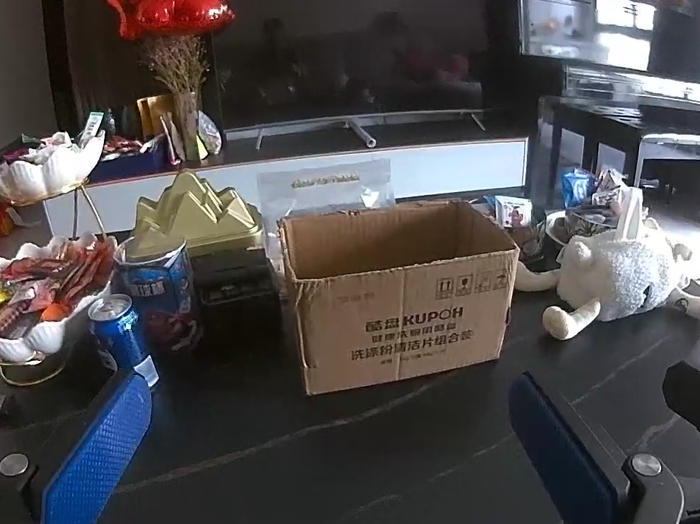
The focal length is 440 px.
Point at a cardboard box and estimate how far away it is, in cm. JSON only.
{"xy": [403, 291], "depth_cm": 40.4}
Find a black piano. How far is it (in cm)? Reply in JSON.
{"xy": [599, 70], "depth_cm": 135.0}
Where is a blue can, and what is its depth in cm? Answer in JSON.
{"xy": [116, 325], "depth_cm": 41.5}
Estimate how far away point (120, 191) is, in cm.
143.9
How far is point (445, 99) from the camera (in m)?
1.787
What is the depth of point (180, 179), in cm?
59.3
